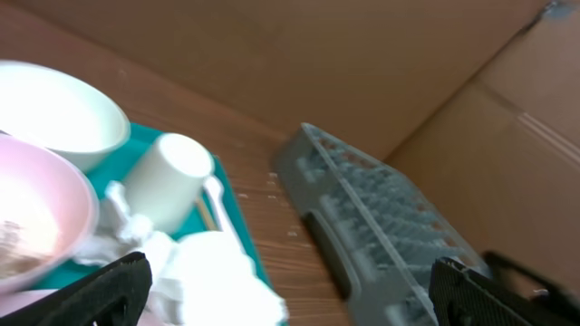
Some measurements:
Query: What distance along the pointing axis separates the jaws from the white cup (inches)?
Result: 6.1 in
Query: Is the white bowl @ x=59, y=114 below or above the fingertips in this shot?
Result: above
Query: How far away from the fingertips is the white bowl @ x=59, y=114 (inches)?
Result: 12.7 in
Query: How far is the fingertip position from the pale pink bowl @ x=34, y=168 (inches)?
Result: 8.9 in
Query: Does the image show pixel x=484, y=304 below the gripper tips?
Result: yes
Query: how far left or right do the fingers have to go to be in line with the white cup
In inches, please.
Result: left 4.1 in
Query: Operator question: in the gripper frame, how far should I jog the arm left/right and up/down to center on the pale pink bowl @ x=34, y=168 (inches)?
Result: left 7.4 in, then down 1.0 in
